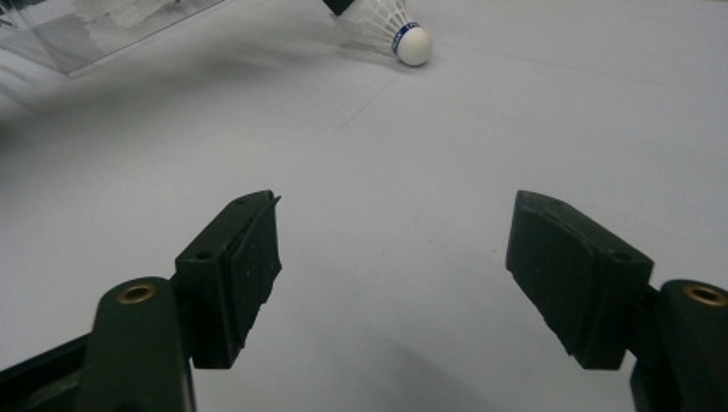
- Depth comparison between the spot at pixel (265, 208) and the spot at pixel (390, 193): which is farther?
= spot at pixel (390, 193)
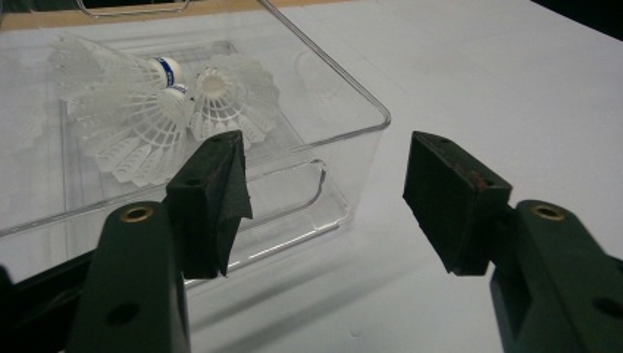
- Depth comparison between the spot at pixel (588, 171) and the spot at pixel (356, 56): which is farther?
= spot at pixel (356, 56)
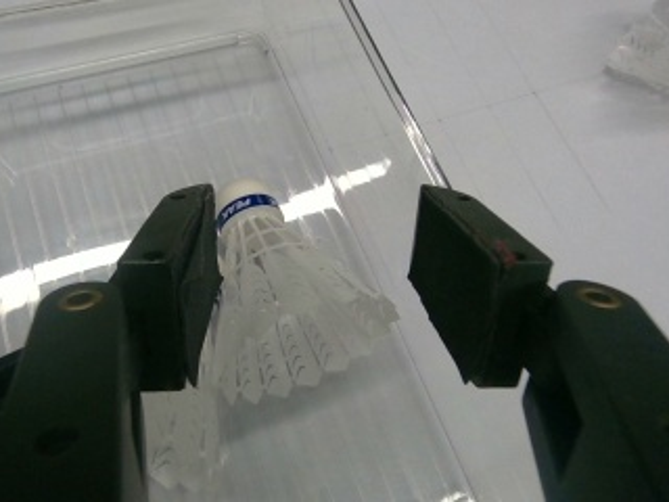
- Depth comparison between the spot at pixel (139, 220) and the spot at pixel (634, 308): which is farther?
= spot at pixel (139, 220)
